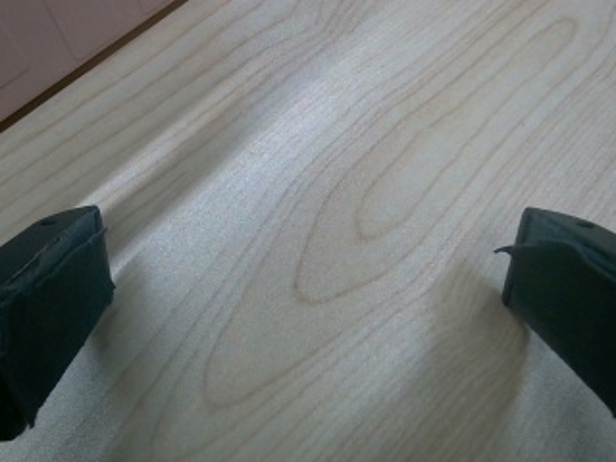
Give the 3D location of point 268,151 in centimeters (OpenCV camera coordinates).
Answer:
(-1.1, -2.2, 11.4)

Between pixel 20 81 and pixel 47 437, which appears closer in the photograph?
pixel 47 437

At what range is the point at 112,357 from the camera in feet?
0.297

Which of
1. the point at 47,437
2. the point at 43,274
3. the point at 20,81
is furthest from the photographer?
the point at 20,81

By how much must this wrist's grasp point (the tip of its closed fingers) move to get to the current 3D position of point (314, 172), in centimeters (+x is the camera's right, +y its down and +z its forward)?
(0.1, -1.8, 0.0)

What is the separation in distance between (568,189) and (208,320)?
10.0 centimetres

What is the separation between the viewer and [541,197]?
4.52 inches

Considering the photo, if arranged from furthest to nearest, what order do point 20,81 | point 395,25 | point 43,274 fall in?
point 395,25, point 20,81, point 43,274

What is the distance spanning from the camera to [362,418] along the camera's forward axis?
0.090 meters

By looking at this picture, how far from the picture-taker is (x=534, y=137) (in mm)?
122

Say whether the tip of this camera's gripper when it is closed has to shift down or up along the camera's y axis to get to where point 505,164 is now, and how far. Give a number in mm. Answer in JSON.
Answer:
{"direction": "up", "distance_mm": 20}

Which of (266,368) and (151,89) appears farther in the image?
(151,89)

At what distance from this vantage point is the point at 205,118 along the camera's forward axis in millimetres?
116

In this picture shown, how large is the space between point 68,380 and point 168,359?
2.2cm

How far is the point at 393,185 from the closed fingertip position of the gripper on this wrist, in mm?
26

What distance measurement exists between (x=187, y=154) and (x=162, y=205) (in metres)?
0.016

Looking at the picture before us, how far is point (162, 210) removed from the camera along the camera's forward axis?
10.5 cm

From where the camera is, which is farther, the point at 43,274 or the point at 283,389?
the point at 283,389

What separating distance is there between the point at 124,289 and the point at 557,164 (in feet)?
0.388

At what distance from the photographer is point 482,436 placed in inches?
3.59

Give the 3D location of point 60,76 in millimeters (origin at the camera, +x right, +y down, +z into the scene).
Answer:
(-70, -44, 113)

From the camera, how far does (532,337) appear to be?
10.0 cm

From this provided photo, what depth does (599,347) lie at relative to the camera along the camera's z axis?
2.77 inches

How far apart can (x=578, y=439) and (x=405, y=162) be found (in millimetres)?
74

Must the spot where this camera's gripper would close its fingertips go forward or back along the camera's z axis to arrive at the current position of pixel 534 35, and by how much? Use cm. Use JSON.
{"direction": "forward", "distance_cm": 2.5}

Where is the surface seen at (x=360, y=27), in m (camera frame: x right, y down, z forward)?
(0.016, -0.064, 0.133)

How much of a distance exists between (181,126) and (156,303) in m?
0.050
